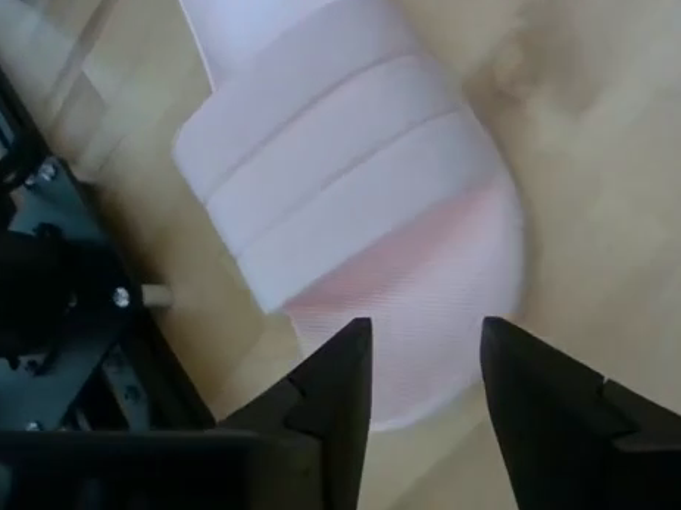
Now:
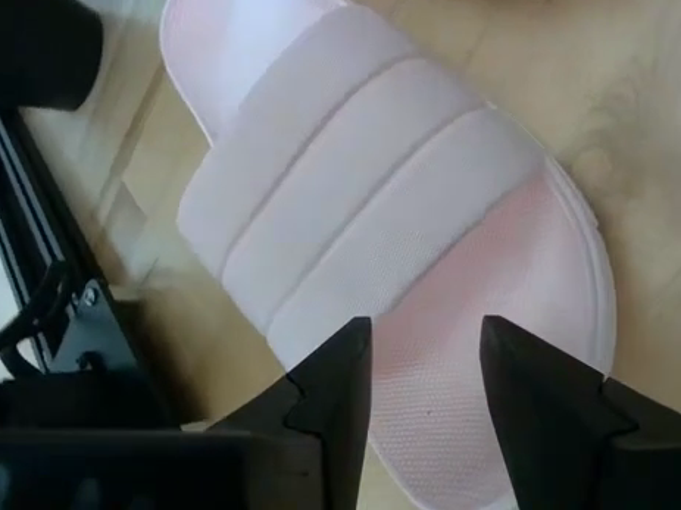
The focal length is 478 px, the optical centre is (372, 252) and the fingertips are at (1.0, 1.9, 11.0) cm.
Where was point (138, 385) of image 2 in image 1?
[100, 251]
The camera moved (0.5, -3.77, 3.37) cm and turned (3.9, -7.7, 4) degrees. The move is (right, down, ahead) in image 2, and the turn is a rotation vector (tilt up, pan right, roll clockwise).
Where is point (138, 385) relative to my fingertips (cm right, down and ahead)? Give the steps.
In image 1: (100, 251)
Lens distortion: small
Without the rotation = (100, 251) rotated by (-3.9, 7.7, -4) degrees = (180, 298)
Shift in y = 298 - 385 = -87 px
Pixels from centre = 298 - 252 = 46 px
Depth = (focal length * move down - pixels from centre * move ahead) / shift = (478 * (-3.77) - 46 * 3.37) / (-87) = (-1802.06 - 155.02) / (-87) = -1957.08 / (-87) = 22.5 cm
Right of the camera = (x - centre x) * depth / focal length = (138 - 372) * 22.5 / 478 = -11.0 cm
Down from the camera = (y - centre y) * depth / focal length = (385 - 252) * 22.5 / 478 = 6.3 cm
From the fingertips = (right, down, depth) - fingertips = (-11.0, 6.3, 22.5) - (1.0, 1.9, 11.0) = (-12.0, 4.4, 11.5) cm
Between the fingers? no
